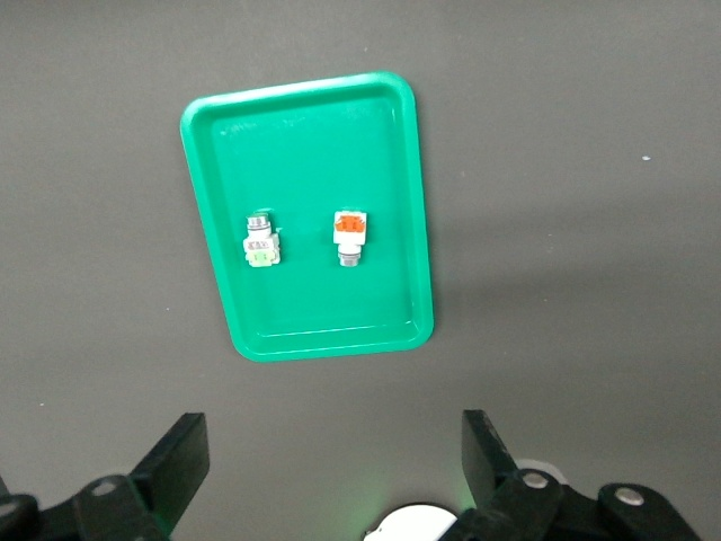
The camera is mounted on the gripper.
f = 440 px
Which direction along each gripper axis, and how far, to get the fingertips on the green tray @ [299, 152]? Reply in plain English.
Answer:
Roughly 6.7 cm to the left, 17.6 cm up and 36.9 cm forward.
